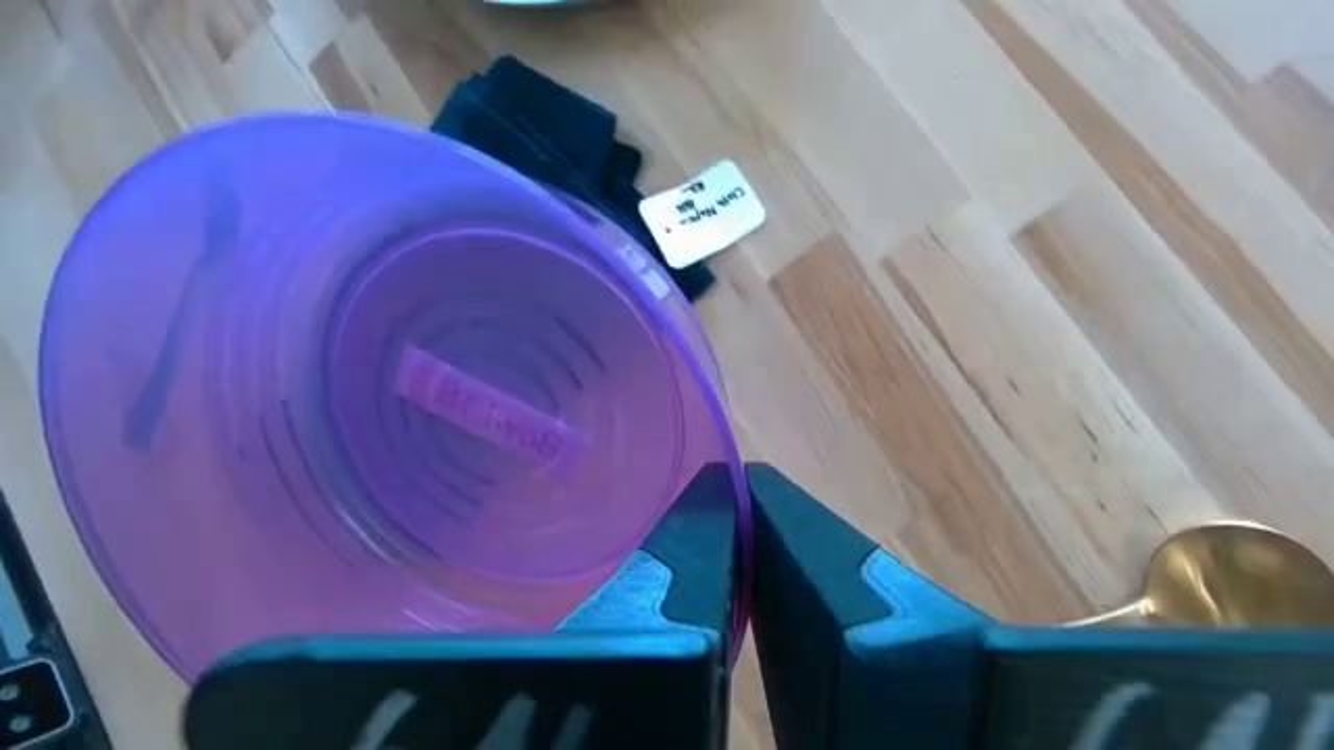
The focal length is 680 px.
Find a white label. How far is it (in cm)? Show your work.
Location: (701, 213)
Opposite edges: (654, 238), (753, 189)
Size in the image = sqrt((753 - 654)^2 + (238 - 189)^2) = 110 px
Real size: about 4.9 cm
Distance = focal length * real size / size in the image = 680 * 4.9 / 110 = 30.3 cm
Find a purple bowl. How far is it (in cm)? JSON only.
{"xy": [386, 376], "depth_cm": 12.9}
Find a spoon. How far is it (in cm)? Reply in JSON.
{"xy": [1230, 573], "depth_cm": 25.3}
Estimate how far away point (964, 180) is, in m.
0.281
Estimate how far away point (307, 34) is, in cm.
36.3
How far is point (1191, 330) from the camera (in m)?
0.259
